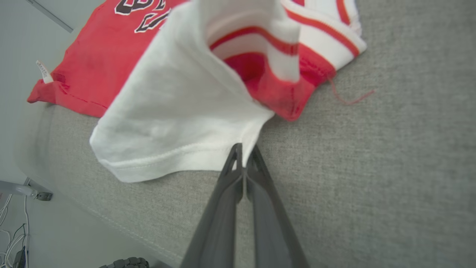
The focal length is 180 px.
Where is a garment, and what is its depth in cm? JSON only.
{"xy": [240, 56], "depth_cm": 7.6}
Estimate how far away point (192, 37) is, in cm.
6.2
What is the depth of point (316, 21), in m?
0.085
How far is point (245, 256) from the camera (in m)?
0.095
